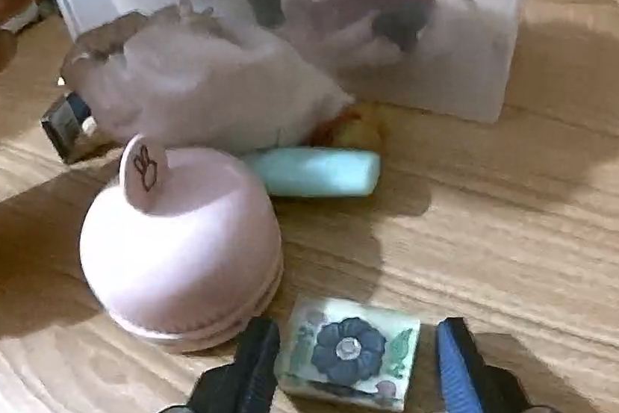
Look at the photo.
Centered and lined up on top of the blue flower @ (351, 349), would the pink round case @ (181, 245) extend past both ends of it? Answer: yes
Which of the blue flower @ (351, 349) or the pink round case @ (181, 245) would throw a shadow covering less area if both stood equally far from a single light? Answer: the blue flower
